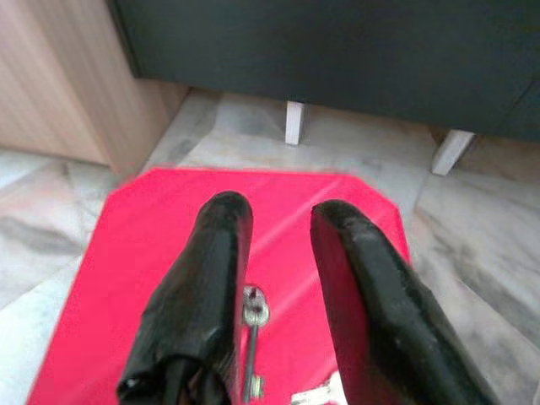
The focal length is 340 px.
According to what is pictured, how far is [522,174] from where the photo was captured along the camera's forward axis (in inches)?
34.53

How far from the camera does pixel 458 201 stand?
0.833m

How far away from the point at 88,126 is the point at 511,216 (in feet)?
3.217

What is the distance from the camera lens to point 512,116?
62.7cm

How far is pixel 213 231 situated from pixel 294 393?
0.563ft

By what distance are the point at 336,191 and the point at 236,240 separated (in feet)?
0.780

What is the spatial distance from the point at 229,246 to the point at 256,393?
171mm

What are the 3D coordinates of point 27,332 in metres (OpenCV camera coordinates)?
(-0.458, 0.264, 0.654)

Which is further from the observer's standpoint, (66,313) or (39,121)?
(39,121)

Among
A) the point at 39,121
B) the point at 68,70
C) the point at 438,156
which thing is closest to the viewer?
the point at 68,70

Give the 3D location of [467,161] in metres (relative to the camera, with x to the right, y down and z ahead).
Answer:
(0.543, -0.090, 0.901)

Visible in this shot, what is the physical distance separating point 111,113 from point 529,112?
82.2 centimetres

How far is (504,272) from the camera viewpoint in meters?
0.723

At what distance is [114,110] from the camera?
0.738 m

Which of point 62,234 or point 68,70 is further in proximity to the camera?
point 62,234

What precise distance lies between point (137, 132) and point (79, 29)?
0.268 metres

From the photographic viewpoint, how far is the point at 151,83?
85.1 cm

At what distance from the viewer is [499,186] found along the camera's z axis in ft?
2.815

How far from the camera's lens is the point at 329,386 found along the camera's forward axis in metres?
0.200

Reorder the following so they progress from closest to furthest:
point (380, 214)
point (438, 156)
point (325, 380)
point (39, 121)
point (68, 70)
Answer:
point (325, 380) < point (380, 214) < point (68, 70) < point (39, 121) < point (438, 156)

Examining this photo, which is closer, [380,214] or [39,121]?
[380,214]

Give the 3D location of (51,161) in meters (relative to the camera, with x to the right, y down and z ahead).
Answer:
(-0.575, -0.090, 0.916)

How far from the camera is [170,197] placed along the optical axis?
0.973 ft
